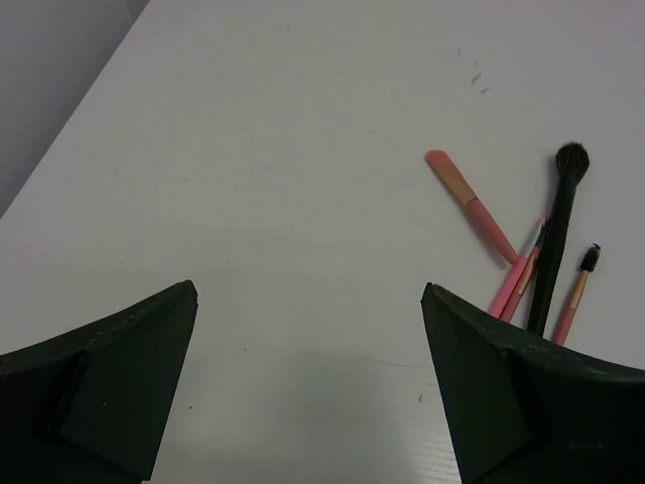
Q: Does the dark tuft @ column 571, row 158 measure under 5 cm across? Return a boolean.
A: True
Q: which way should the pink pencil @ column 518, row 267 move sideways to be horizontally centered in the image? one word please.
A: left
Q: The pink pencil @ column 518, row 267 doesn't move. Which direction in the frame, up or down, does the dark tuft @ column 571, row 158 have to travel to reach it?
A: down
Q: left or right: which way must the dark tuft @ column 571, row 158 shift to be centred horizontally in the frame?
A: left
